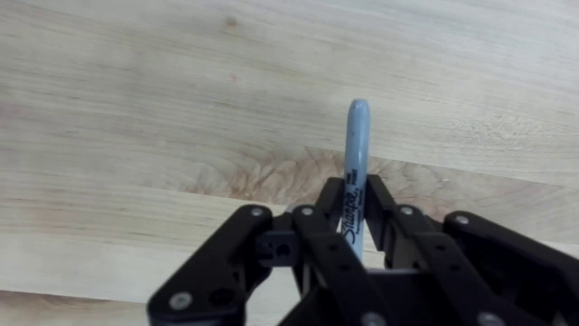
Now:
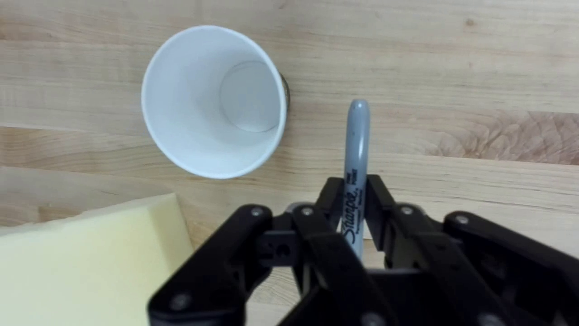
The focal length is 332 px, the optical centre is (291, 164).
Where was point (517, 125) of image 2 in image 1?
[292, 162]
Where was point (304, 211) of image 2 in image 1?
on the gripper
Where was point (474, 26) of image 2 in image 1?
[237, 27]
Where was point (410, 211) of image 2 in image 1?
on the gripper
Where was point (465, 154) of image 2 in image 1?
[231, 193]
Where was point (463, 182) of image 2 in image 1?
hidden
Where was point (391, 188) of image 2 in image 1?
[137, 233]
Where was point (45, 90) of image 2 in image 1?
out of view
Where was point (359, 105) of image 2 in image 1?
moved
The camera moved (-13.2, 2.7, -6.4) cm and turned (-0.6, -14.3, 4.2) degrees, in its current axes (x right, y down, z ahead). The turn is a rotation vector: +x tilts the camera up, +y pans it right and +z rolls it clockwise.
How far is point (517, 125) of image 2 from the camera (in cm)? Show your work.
Same point in image 1: (292, 162)
Lens distortion: small
Without the rotation = (292, 162) rotated by (0.6, 14.3, -4.2) degrees = (376, 155)
Disparity in x = 376 − 517 = -141 px
Pixels from centre = 376 − 291 = 85 px
Depth = (focal length × move right − pixels from centre × move ahead) ÷ disparity = (332 × (-13.2) − 85 × (-6.4)) ÷ (-141) = (-4382.4 − (-544)) ÷ (-141) = -3838.4 ÷ (-141) = 27.2 cm
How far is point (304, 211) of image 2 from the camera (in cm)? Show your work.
Same point in image 1: it moves with the camera, so can't triangulate
Estimated depth ≈ 12.6 cm
